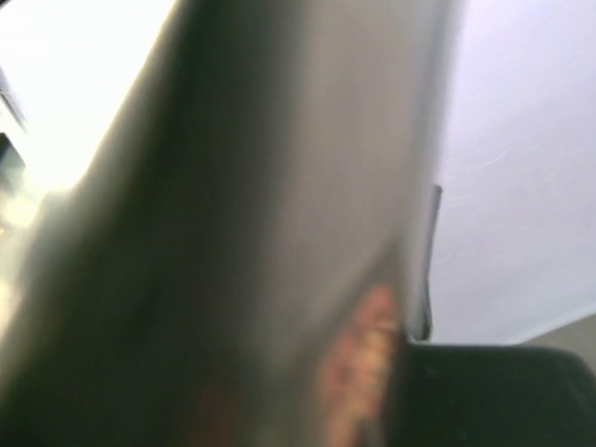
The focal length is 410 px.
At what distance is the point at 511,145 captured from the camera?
67.3cm

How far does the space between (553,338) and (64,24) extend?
986mm

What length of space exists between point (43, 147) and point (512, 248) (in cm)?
87.8

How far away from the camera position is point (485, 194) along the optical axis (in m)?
0.695

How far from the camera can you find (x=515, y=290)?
0.727 m

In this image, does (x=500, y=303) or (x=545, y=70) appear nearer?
(x=545, y=70)

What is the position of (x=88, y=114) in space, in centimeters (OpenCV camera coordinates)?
(-38.0, -19.8, 73.3)

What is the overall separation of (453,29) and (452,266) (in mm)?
397

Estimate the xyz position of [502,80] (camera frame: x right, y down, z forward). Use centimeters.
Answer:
(32.9, -23.1, 65.2)

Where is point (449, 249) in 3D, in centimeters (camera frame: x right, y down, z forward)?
(27.2, 4.7, 72.4)

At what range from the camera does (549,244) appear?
27.66 inches

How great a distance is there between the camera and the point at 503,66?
647 millimetres

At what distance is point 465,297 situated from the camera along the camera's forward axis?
741 mm

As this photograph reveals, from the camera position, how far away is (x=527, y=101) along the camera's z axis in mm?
656

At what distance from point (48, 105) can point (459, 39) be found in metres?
0.724

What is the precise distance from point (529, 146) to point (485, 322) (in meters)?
0.323

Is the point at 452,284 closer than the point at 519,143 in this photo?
No

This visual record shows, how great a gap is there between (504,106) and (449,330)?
1.343 feet

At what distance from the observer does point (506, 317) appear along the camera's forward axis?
0.741 metres

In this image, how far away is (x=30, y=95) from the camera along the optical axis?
73.7cm
